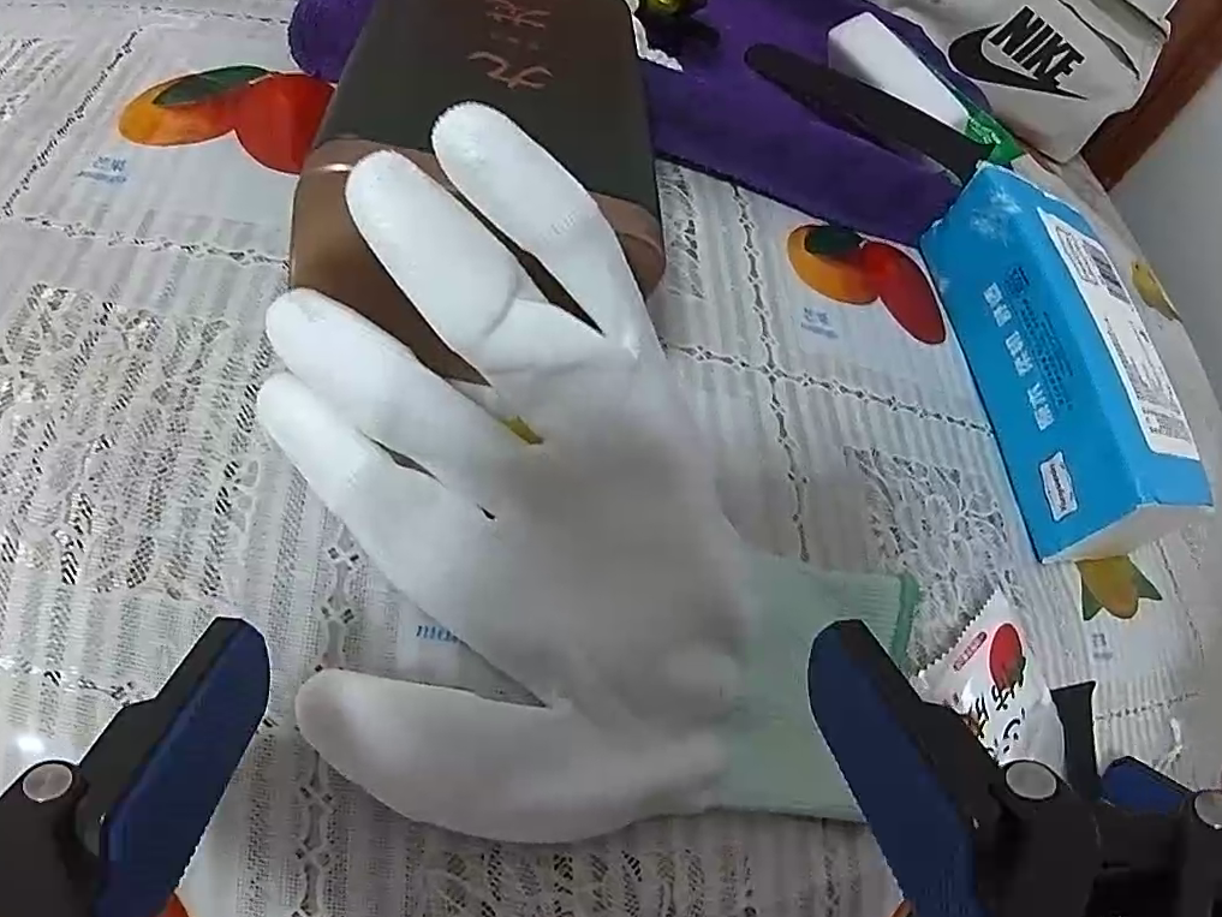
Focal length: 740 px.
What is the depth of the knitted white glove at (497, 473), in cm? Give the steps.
Physical span ≈ 8.3 cm
Endpoints: (320, 497), (706, 447)
Span in pixels = √((706 - 320)² + (497 - 447)²) = 389 px
Distance from the camera = focal length × physical span / span in pixels = 740 × 8.3 / 389 = 15.8 cm
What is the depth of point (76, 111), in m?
0.197
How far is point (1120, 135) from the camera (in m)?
0.571
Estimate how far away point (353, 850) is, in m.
0.126
